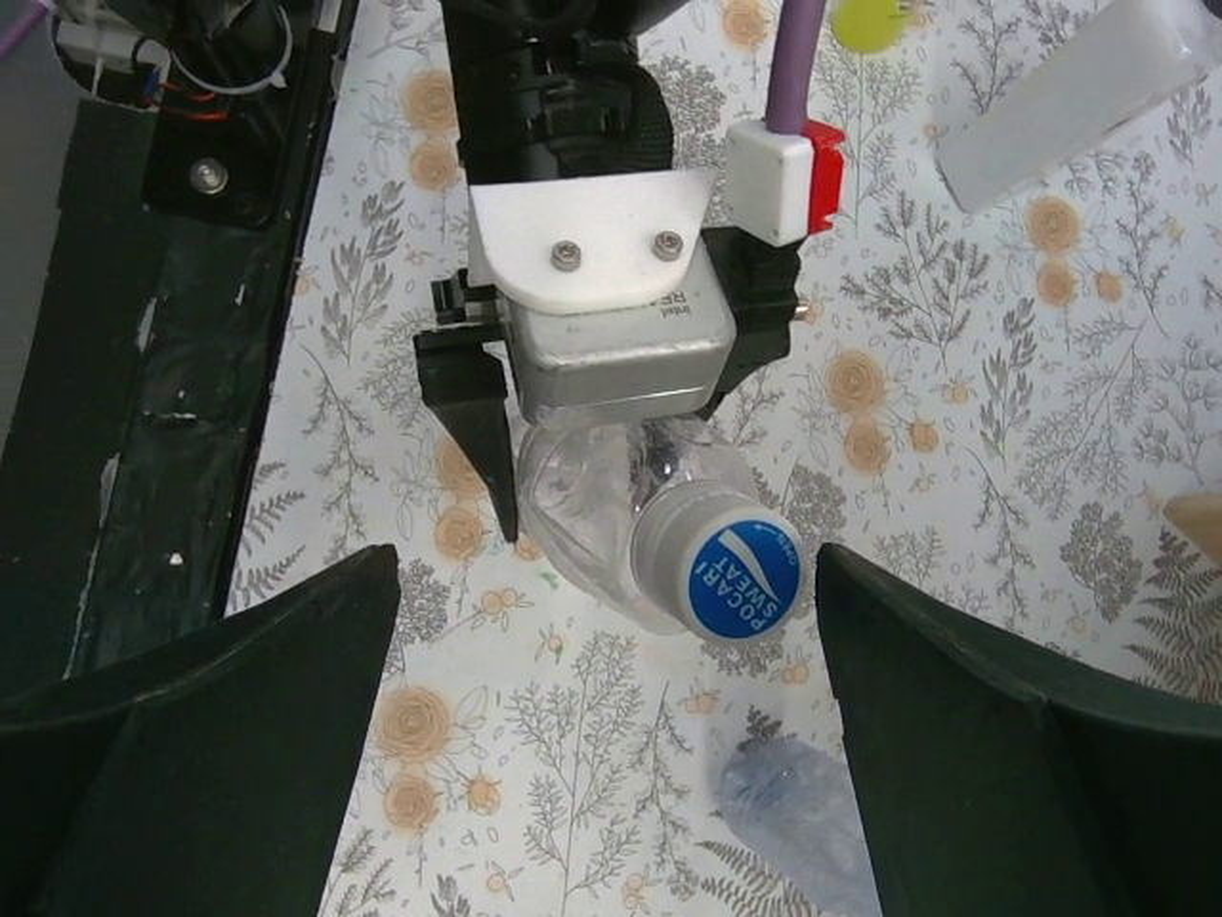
Prompt: how wide is the white-rimmed blue bottle cap at (718, 564), more than 60 millimetres? (yes/no)
Response: no

Prompt: From where this photo was taken, how far away is the white-rimmed blue bottle cap at (718, 564)? (in millimeters)
Response: about 143 millimetres

